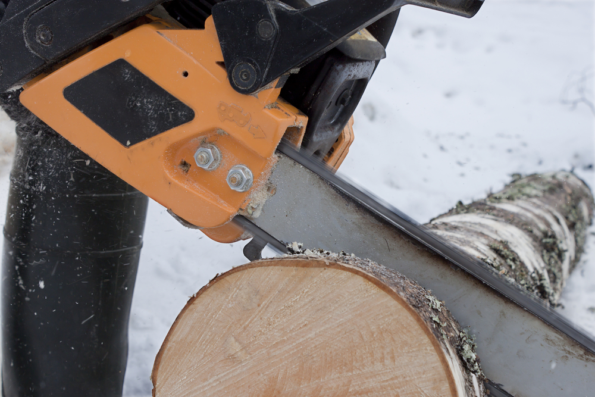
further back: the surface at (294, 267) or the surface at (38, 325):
The surface at (38, 325).
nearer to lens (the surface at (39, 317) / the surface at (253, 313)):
The surface at (253, 313).
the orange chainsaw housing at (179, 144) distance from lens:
406 millimeters.
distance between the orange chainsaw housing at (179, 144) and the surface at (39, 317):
237 millimeters.
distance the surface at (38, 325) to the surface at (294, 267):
299 millimeters.
